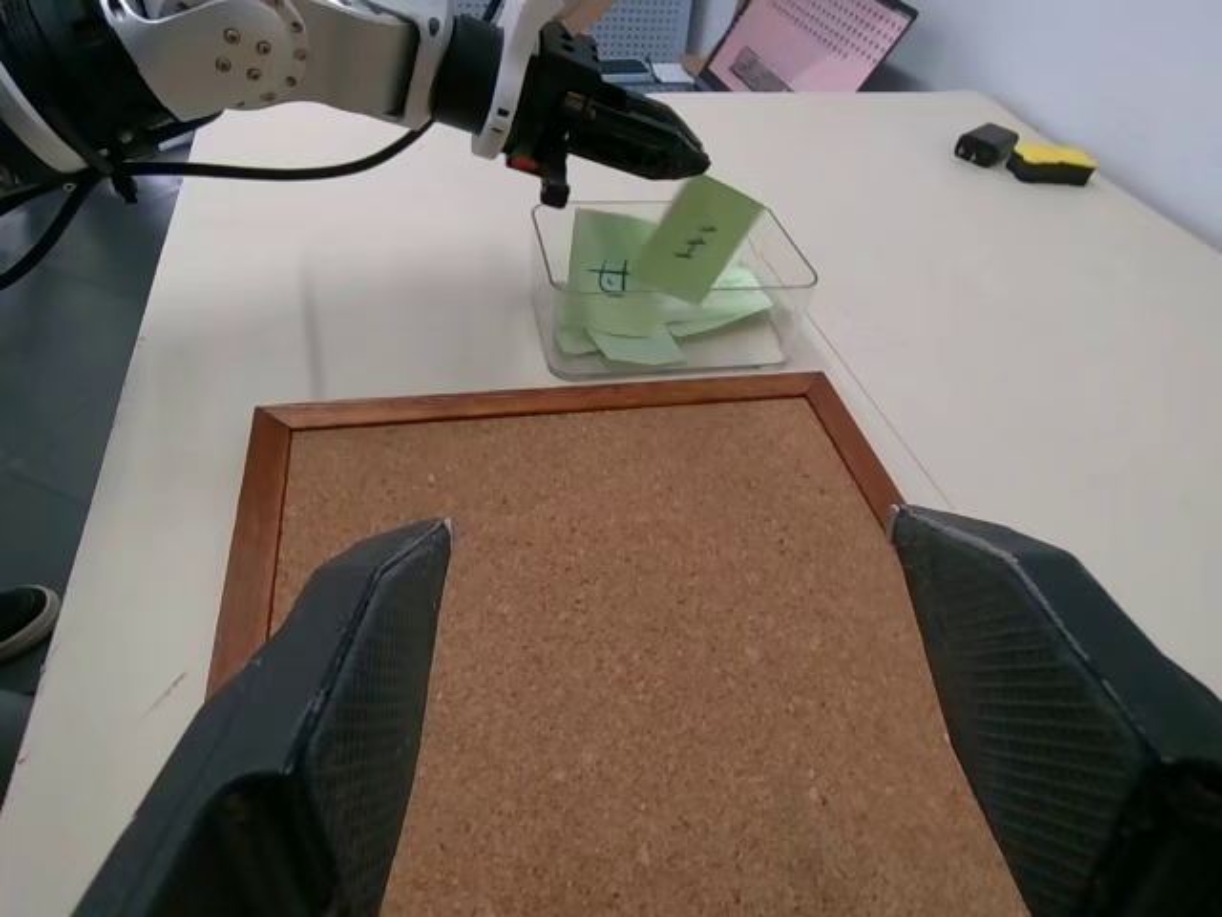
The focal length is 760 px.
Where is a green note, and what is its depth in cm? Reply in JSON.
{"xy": [707, 224], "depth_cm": 41.1}
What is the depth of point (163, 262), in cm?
45.5
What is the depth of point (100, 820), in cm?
23.4
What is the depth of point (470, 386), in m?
0.40
